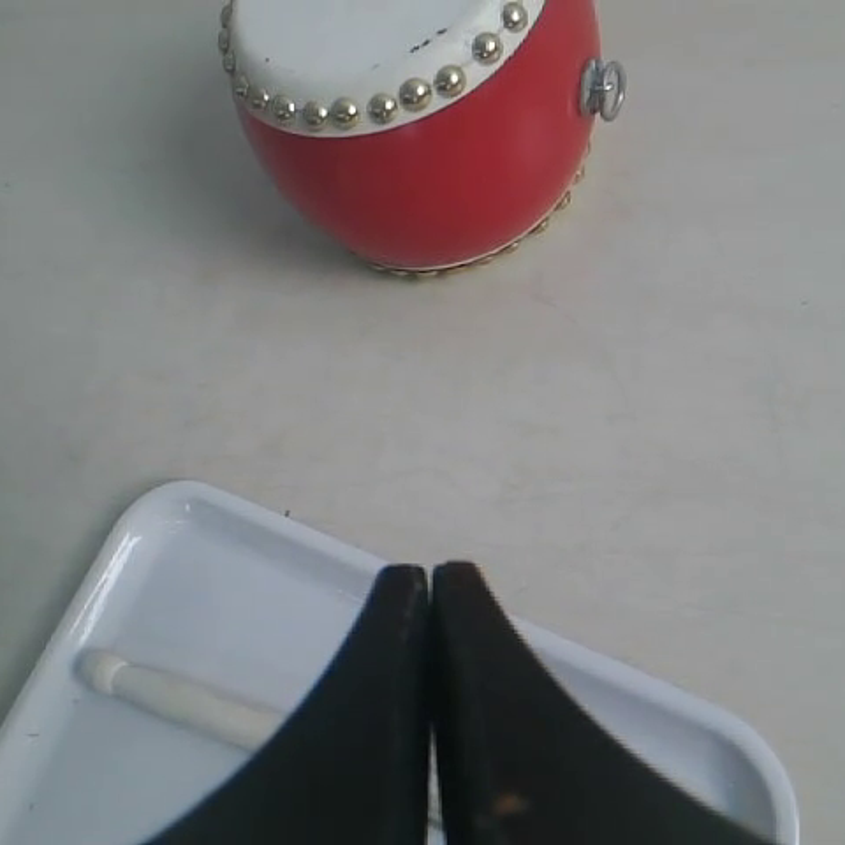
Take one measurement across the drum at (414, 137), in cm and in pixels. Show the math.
Physical span ≈ 12.7 cm
Opposite edges: (249, 137), (588, 137)
Span in pixels = 588 - 249 = 339 px
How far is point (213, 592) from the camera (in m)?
0.333
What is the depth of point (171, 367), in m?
0.390
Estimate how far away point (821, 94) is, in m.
0.339
